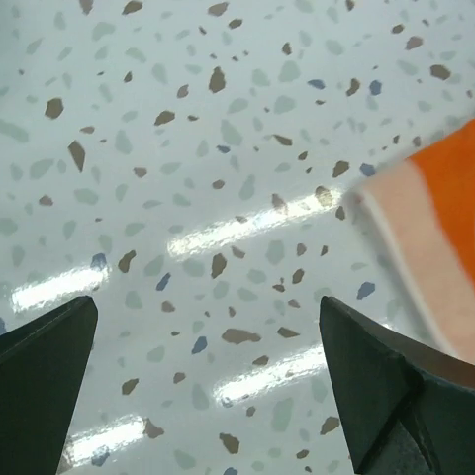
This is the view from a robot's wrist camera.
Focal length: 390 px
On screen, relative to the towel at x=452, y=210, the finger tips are lower.
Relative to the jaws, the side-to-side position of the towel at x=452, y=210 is 20.0 cm right.
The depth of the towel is 32.4 cm.
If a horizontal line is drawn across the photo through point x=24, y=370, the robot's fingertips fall above it.
